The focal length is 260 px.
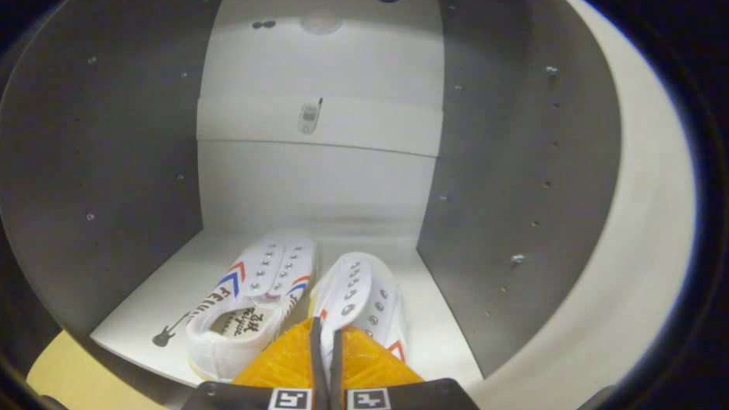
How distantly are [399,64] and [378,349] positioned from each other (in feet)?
1.146

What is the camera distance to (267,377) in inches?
2.83

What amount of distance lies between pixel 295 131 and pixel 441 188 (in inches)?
8.04

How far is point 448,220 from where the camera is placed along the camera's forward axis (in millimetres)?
283

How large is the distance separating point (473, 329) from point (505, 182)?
0.470 feet

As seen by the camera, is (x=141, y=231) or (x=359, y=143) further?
(x=359, y=143)

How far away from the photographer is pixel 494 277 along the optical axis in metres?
0.179

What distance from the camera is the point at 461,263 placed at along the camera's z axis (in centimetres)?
23.9

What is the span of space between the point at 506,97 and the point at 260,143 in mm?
293

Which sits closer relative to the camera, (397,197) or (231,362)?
(231,362)

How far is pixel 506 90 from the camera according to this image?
6.70 inches

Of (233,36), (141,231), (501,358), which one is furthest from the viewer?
(233,36)

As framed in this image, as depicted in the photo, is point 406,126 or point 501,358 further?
point 406,126

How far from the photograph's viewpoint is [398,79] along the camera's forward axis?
0.977ft

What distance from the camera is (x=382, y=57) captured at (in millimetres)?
285

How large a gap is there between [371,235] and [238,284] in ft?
0.705

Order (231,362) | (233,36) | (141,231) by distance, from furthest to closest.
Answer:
(233,36) → (141,231) → (231,362)

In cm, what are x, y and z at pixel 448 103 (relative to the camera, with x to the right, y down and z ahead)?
(11.2, -15.0, 29.4)

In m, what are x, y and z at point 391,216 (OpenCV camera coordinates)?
(0.038, 0.018, 0.364)

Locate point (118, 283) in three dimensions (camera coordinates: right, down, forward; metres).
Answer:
(-0.232, 0.084, 0.147)

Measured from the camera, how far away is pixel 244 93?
28.5cm

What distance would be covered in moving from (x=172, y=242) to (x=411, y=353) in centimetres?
31.0

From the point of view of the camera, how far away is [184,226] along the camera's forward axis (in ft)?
0.940
